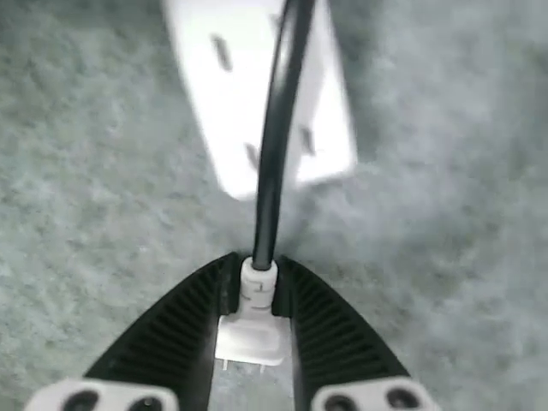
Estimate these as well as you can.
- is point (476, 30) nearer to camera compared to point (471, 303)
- Yes
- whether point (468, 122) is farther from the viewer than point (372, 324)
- No
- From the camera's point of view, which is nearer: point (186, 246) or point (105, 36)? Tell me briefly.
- Should be point (105, 36).
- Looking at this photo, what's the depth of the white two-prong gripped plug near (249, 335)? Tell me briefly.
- It's 11.9 cm away.
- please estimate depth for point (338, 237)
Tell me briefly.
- Around 11.7 cm.
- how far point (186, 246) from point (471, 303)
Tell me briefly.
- 9.4 cm
